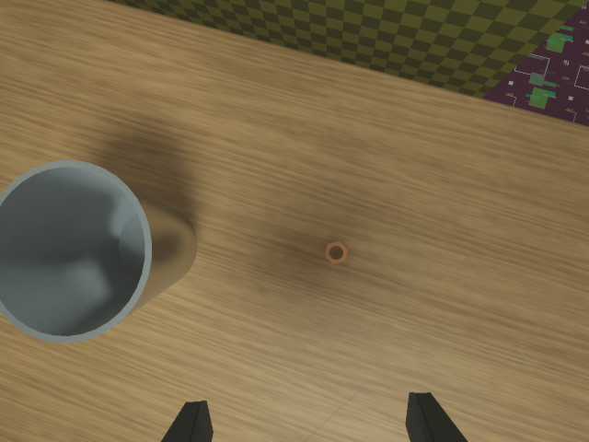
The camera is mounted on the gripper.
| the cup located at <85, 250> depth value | 216 mm. |
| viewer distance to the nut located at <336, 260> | 228 mm. |
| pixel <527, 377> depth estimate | 221 mm. |
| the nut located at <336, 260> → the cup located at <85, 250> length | 148 mm. |
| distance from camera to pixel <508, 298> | 224 mm. |
